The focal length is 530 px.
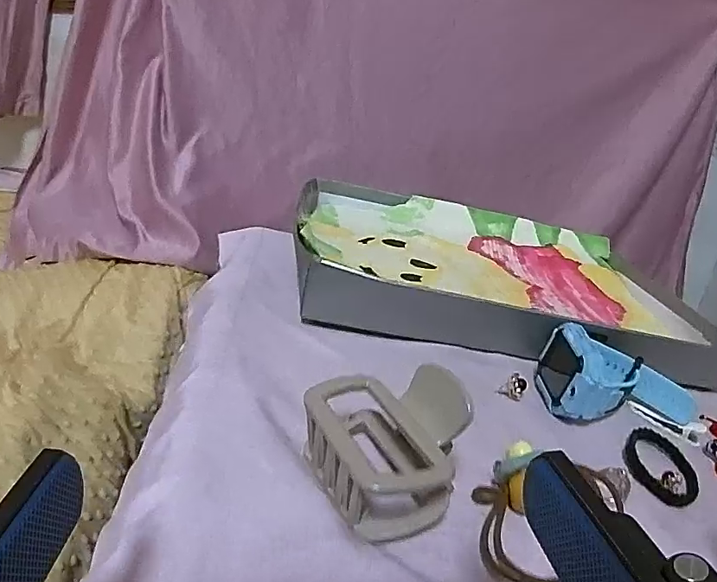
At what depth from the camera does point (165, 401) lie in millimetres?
226

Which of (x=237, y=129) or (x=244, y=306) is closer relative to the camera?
(x=244, y=306)

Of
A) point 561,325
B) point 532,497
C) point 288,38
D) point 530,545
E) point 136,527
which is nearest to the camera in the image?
point 532,497

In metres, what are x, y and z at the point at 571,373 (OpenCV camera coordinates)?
(0.115, 0.043, 0.269)

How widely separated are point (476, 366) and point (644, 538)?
227 millimetres

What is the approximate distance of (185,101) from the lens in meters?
0.952

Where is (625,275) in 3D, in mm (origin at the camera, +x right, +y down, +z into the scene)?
(292, -18, 528)

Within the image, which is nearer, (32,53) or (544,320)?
(544,320)

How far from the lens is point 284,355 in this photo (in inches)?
10.43

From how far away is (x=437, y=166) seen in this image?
112.8cm

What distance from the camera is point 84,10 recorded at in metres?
0.861

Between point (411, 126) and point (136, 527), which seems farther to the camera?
point (411, 126)

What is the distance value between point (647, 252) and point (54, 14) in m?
1.670

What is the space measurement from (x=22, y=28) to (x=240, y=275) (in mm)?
1263

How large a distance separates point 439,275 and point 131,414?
38.2 centimetres

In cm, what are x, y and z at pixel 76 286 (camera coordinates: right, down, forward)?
(-43.5, -0.9, 74.5)

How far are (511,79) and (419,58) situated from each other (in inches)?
8.36

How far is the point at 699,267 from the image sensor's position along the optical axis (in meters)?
1.384

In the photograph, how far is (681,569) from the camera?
0.066m

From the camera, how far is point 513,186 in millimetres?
1158

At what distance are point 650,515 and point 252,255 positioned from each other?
301 millimetres

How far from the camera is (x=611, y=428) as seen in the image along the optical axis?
0.899 ft

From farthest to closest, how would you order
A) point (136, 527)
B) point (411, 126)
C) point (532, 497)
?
1. point (411, 126)
2. point (136, 527)
3. point (532, 497)
